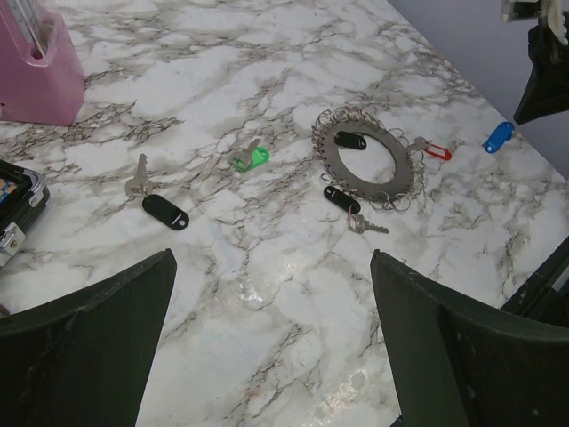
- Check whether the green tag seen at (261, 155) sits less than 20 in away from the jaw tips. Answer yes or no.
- yes
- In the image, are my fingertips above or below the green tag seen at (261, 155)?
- below
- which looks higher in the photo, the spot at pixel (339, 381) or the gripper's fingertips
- the gripper's fingertips
